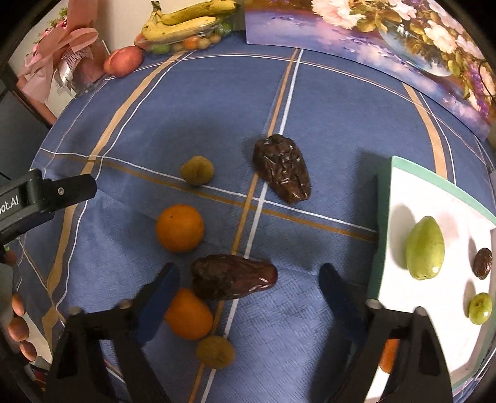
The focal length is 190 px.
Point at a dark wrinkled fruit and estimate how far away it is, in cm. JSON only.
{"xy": [221, 277], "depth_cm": 10.7}
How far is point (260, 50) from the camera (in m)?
0.229
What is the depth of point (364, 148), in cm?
15.3
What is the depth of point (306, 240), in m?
0.136
